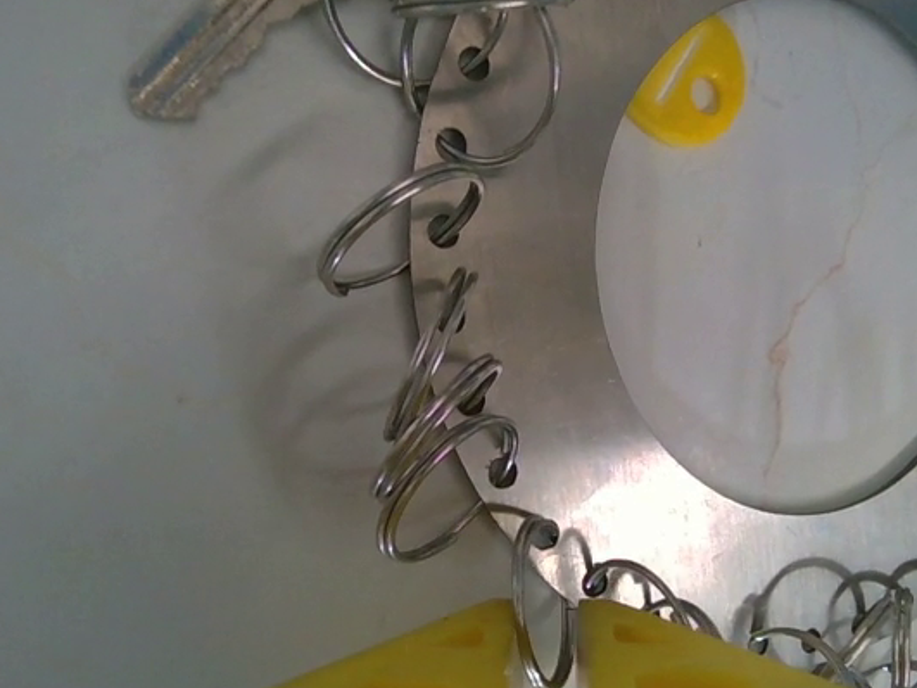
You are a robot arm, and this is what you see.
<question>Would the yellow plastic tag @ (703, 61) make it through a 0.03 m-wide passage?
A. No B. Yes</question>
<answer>B.</answer>
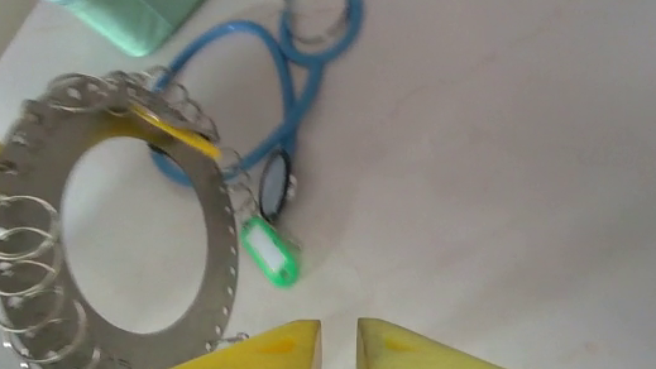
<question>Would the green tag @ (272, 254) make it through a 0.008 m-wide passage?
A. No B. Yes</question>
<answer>A.</answer>
